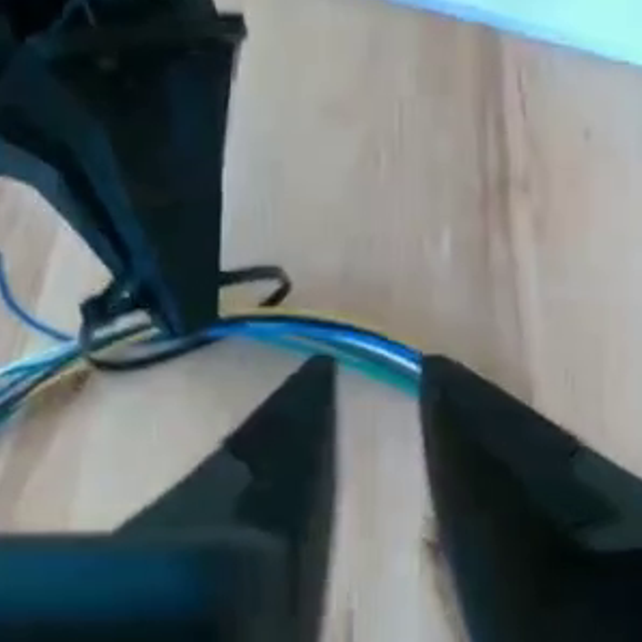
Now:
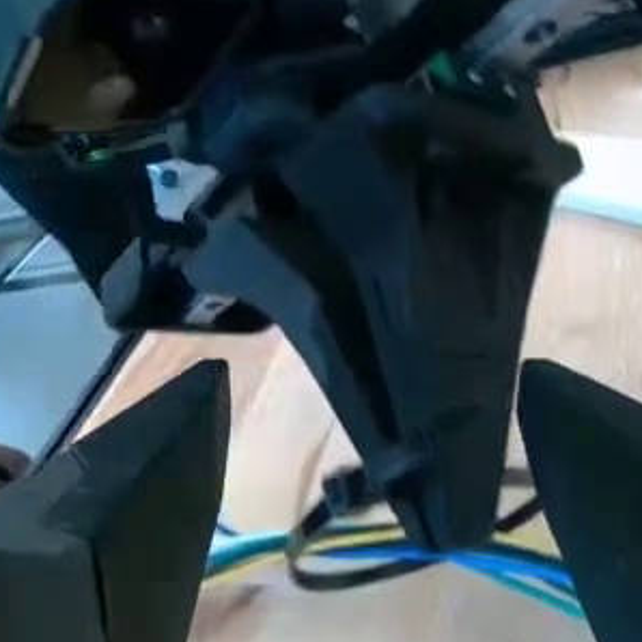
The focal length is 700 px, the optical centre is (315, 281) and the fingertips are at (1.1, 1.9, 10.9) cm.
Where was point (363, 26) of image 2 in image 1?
out of view
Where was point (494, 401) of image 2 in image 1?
[203, 230]
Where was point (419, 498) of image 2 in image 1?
[157, 306]
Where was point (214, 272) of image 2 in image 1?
out of view
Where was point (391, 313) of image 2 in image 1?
[108, 185]
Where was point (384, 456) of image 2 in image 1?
[126, 280]
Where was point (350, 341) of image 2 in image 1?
[87, 202]
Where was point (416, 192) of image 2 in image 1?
[107, 90]
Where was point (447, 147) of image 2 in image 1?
[111, 60]
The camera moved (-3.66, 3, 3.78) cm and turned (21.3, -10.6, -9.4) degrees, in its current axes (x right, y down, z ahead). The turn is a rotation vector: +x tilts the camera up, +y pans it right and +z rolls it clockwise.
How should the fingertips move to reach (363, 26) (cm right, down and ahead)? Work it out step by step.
Match in image 1: out of view, so can't triangulate
Depth ≈ 12.7 cm
Right of the camera = (x - centre x) * depth / focal length = (363 - 315) * 12.7 / 700 = 0.9 cm
Down from the camera = (y - centre y) * depth / focal length = (26 - 281) * 12.7 / 700 = -4.6 cm
Offset = (right, down, depth) - fingertips = (0.9, -4.6, 12.7) - (1.1, 1.9, 10.9) = (-0.2, -6.5, 1.8) cm
If I closed now, would that point be between the fingertips? no
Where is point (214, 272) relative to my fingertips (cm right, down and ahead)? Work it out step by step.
Match in image 1: out of view, so can't triangulate
Depth ≈ 15.3 cm
Right of the camera = (x - centre x) * depth / focal length = (214 - 315) * 15.3 / 700 = -2.2 cm
Down from the camera = (y - centre y) * depth / focal length = (272 - 281) * 15.3 / 700 = -0.2 cm
Offset = (right, down, depth) - fingertips = (-2.2, -0.2, 15.3) - (1.1, 1.9, 10.9) = (-3.3, -2.1, 4.4) cm
If I closed now, would that point be between the fingertips? no
